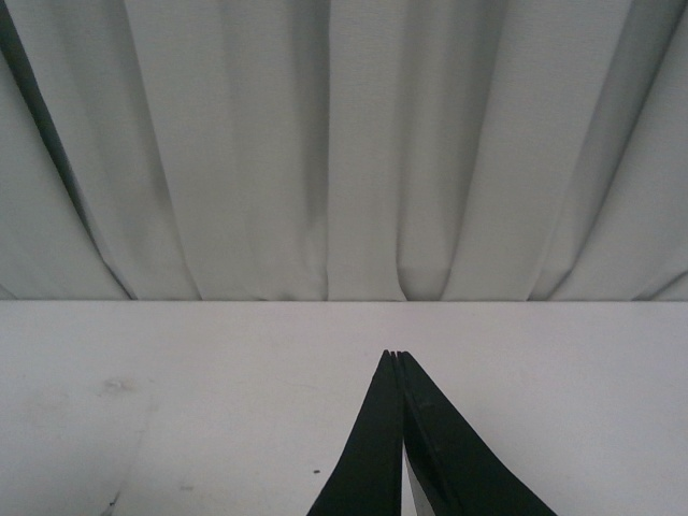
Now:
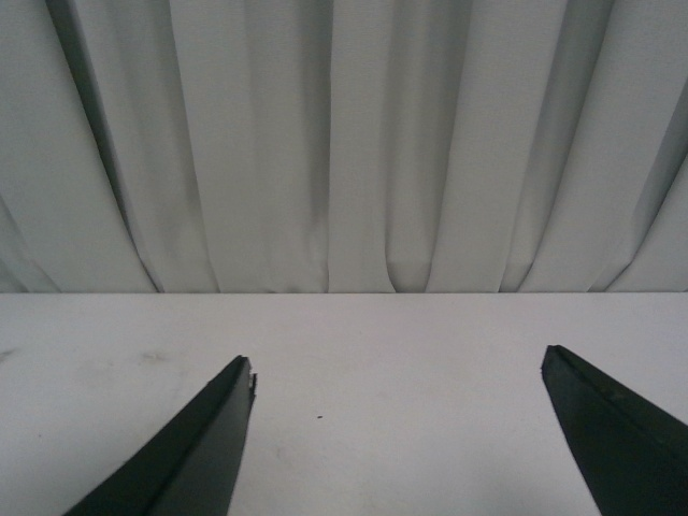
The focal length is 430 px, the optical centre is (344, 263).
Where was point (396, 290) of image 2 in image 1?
[407, 298]
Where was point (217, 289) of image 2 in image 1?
[198, 296]
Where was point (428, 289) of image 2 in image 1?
[445, 297]
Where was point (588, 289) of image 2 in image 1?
[633, 298]
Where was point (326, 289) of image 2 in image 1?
[325, 297]
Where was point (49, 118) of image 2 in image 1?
out of view
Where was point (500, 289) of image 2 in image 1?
[530, 297]
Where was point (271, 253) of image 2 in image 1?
[259, 257]
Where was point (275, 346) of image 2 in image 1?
[264, 372]
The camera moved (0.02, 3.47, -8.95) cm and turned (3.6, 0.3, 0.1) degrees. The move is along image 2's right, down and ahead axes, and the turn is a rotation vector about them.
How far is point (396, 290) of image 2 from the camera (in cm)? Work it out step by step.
Match in image 1: (407, 298)
Lens distortion: small
With the camera's turn undone = (407, 298) rotated by (-3.6, -0.3, -0.1) degrees = (405, 325)
Parallax in y = 325 - 290 = 35 px
Pixels from centre = 325 - 263 = 62 px
Depth = (focal length · move down - pixels from centre · move ahead) / parallax = (430 · 3.47 - 62 · (-8.95)) / 35 = (1492.1 - (-554.9)) / 35 = 2047 / 35 = 58.5 cm
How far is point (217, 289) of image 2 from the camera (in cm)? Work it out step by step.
Match in image 1: (198, 296)
Lens distortion: small
With the camera's turn undone = (198, 296) rotated by (-3.6, -0.3, -0.1) degrees = (195, 324)
Parallax in y = 324 - 289 = 35 px
Pixels from centre = 324 - 263 = 61 px
Depth = (focal length · move down - pixels from centre · move ahead) / parallax = (430 · 3.47 - 61 · (-8.95)) / 35 = (1492.1 - (-545.95)) / 35 = 2038.05 / 35 = 58.2 cm
